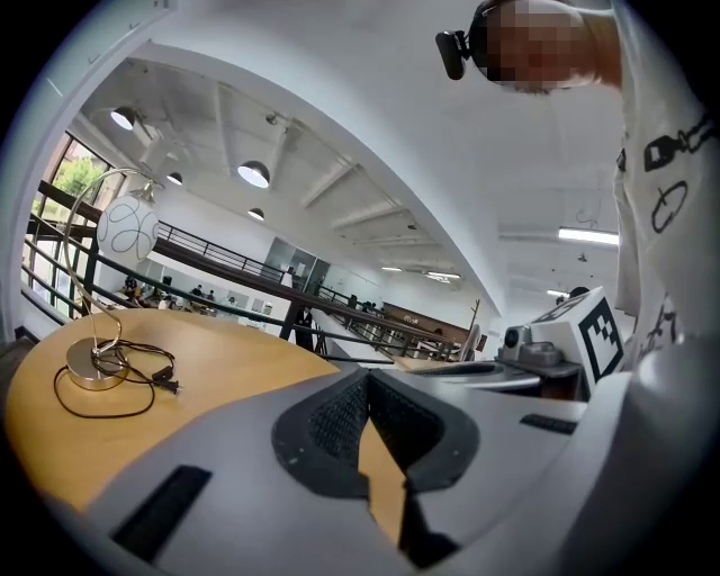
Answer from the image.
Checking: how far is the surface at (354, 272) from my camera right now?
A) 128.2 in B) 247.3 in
B
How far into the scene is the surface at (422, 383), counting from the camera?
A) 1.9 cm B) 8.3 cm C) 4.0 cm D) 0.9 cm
B
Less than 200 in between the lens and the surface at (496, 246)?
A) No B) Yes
B
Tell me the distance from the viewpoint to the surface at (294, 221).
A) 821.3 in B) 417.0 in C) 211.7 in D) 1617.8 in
C
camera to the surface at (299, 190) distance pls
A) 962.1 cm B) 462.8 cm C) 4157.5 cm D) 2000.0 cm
B
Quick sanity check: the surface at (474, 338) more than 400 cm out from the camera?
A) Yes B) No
B
